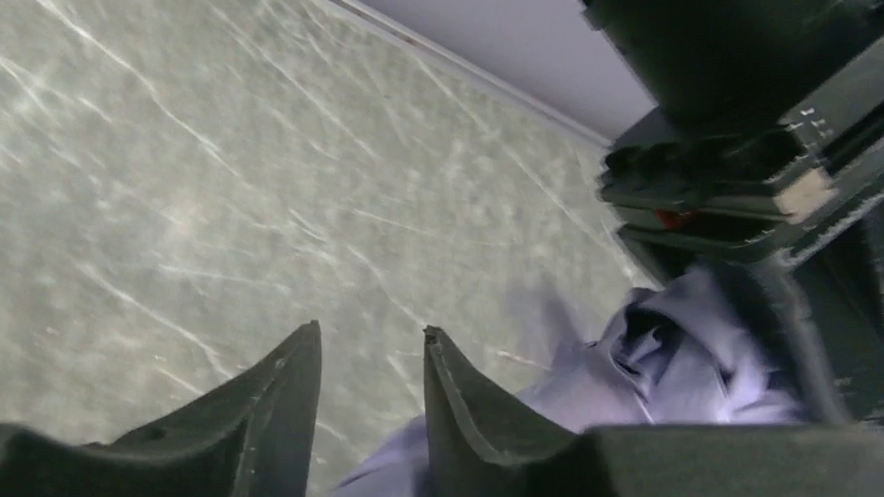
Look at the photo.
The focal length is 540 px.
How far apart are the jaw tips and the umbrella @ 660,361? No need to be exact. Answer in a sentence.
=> The Euclidean distance from the gripper fingertips to the umbrella @ 660,361 is 0.08 metres.
